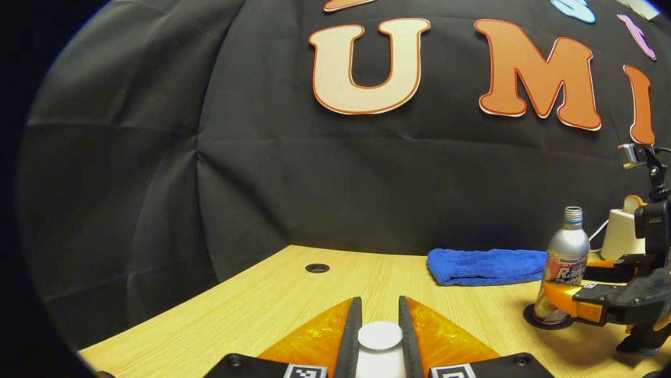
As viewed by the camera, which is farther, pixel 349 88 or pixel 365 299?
pixel 349 88

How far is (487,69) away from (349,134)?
40.7 centimetres

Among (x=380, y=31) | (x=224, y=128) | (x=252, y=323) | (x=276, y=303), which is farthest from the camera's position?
(x=224, y=128)

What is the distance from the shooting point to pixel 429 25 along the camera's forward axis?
47.0 cm

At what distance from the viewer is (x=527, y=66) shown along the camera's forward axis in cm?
39.5

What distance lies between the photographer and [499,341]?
212mm

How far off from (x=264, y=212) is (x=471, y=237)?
58.5 cm

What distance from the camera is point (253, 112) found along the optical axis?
653 mm

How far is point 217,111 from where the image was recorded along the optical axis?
0.634 meters

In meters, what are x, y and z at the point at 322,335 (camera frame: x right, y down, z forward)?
(-0.009, 0.077, 0.095)

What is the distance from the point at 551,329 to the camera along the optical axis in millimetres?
189

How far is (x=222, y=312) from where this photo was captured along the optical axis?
323 mm

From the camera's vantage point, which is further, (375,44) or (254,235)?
(254,235)

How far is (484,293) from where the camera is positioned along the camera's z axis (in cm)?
36.6

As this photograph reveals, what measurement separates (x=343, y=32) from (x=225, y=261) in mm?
860

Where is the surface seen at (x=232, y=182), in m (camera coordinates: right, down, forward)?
(-0.303, -0.024, 0.673)

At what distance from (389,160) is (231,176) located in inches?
17.46

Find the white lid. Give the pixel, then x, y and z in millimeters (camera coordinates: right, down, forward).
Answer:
(380, 337), at (18, 78, 93)
